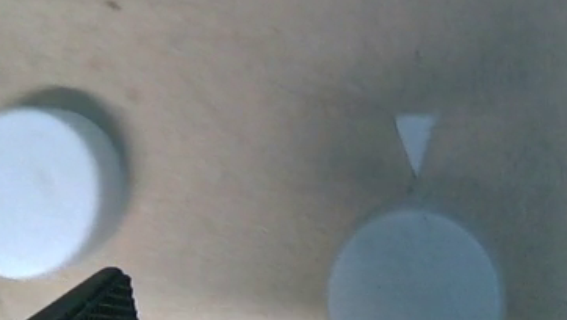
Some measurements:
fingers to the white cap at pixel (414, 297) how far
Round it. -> About 4 centimetres.
